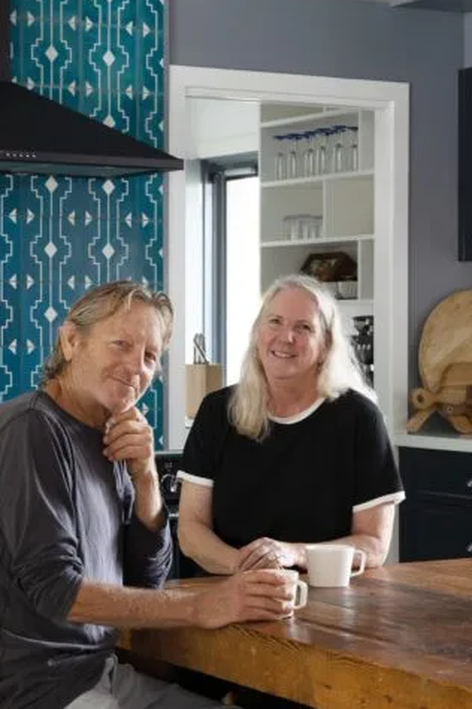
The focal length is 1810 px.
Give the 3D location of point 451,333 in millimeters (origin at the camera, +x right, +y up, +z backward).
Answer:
(814, 78, -6840)

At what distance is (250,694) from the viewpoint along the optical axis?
380cm

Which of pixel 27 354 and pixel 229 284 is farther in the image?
pixel 229 284

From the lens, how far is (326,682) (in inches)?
110

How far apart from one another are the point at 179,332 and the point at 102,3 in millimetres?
1155

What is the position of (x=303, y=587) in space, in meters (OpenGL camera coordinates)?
(0.12, -0.41, -3.17)

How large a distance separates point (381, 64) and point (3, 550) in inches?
156

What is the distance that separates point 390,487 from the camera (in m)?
3.83

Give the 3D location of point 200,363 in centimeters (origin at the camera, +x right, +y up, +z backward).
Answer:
(-14, -4, -737)

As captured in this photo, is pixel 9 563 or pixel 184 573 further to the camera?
pixel 184 573

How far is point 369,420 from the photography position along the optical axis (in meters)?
3.86

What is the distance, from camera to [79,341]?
10.9ft

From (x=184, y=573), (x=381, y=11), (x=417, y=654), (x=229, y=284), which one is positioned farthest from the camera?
(x=229, y=284)

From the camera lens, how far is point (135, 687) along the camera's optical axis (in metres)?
3.37

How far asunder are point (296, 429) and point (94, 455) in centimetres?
62

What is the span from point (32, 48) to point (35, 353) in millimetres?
1013

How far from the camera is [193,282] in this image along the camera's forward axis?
903cm

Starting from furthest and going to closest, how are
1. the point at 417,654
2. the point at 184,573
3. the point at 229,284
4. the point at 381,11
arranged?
the point at 229,284
the point at 381,11
the point at 184,573
the point at 417,654

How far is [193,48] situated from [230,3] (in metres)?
0.23

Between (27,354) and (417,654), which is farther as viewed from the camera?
(27,354)

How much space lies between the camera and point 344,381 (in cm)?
391

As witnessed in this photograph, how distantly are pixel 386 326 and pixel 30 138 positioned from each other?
1885 mm

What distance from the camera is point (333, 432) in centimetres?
385
